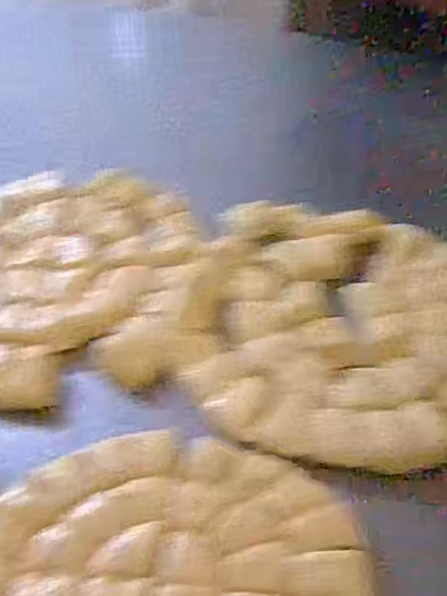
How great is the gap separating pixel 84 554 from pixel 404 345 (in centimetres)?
32.0

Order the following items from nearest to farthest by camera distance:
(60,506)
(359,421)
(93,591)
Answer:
(93,591) → (60,506) → (359,421)

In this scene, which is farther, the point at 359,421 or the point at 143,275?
the point at 143,275

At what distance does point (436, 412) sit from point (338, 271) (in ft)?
0.608

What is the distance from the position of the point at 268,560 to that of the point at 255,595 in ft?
0.085

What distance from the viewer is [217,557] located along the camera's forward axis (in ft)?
1.463

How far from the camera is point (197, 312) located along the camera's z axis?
0.612m

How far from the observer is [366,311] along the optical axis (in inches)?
24.33

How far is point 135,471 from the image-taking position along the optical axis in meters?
0.498

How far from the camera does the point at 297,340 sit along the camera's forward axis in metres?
0.583

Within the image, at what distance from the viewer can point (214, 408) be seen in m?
0.527

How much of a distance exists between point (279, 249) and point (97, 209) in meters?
0.200

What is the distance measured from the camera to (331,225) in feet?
2.309

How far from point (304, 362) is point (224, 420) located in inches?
3.63

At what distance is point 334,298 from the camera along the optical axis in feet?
2.075

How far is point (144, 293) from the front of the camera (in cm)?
63.4

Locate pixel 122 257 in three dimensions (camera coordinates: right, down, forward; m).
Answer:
(-0.101, -0.039, 0.665)

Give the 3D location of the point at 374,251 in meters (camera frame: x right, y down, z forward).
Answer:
(0.150, -0.045, 0.673)

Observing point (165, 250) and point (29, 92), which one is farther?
point (29, 92)

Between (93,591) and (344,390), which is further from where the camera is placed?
(344,390)

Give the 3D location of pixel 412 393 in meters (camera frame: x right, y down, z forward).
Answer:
(0.154, 0.078, 0.538)

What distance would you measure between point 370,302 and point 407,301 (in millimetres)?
34

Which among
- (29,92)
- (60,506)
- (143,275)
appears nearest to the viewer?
(60,506)
